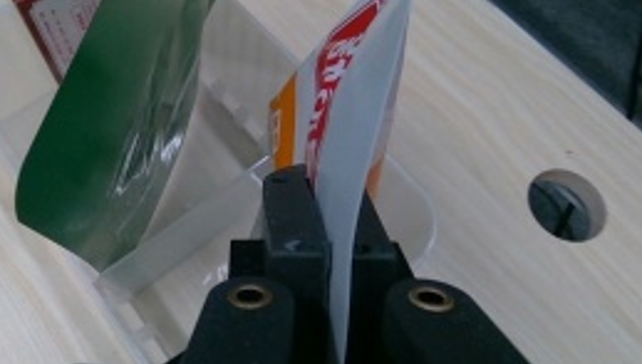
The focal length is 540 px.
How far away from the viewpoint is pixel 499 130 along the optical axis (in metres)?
0.381

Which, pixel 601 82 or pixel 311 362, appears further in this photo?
pixel 601 82

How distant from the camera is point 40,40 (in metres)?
0.251

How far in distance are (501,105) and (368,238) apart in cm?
33.3

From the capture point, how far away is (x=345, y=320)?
0.248ft

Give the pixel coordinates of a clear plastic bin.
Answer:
[211, 206]

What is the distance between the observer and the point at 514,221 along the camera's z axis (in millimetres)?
354

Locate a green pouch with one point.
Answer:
(130,107)

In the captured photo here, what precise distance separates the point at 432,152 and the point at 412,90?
0.049 meters

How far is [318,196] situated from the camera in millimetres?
93

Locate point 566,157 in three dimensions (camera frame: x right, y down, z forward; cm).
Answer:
(16.1, -1.7, 37.8)

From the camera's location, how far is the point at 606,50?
1330 mm

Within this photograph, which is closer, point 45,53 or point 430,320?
point 430,320

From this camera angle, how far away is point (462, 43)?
407 mm

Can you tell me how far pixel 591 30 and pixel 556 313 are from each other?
1216mm

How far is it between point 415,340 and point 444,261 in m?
0.281

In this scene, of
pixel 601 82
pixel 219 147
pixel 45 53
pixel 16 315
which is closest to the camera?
pixel 45 53

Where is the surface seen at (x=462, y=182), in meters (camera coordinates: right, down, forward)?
(0.089, 0.000, 0.361)

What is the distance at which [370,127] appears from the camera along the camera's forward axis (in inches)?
3.22
